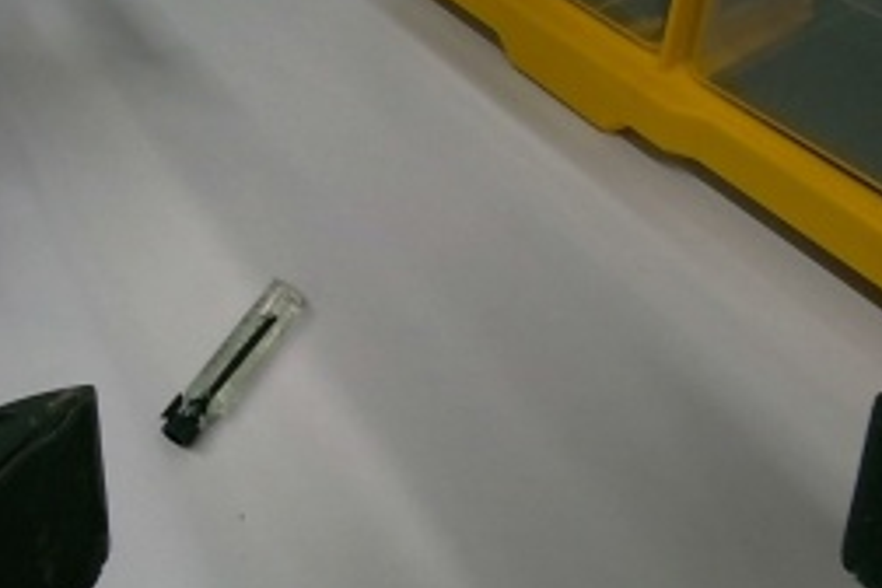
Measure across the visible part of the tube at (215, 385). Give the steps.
Real size ≈ 5.4 cm
Endpoints: (171, 440), (296, 289)
Size in pixels = √((296 − 171)² + (440 − 289)²) = 196 px
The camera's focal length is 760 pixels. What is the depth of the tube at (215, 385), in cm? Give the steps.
Depth = focal length × real size / size in pixels = 760 × 5.4 / 196 = 20.9 cm
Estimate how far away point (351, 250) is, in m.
0.227
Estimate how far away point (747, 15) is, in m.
0.195
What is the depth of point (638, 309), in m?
0.205
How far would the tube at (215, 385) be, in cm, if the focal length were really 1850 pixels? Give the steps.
Depth = focal length × real size / size in pixels = 1850 × 5.4 / 196 = 51.0 cm
